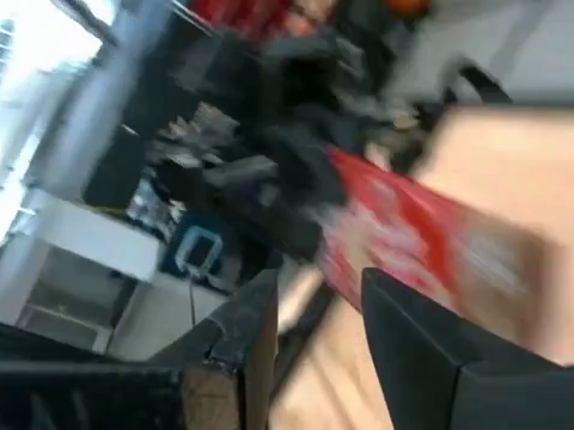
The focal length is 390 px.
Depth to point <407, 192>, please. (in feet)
0.6 feet.
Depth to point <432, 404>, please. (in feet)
0.2 feet.
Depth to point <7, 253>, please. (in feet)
13.8 feet.
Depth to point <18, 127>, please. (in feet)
12.7 feet.
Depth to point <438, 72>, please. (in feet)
8.2 feet.
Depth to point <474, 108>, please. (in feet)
2.2 feet.
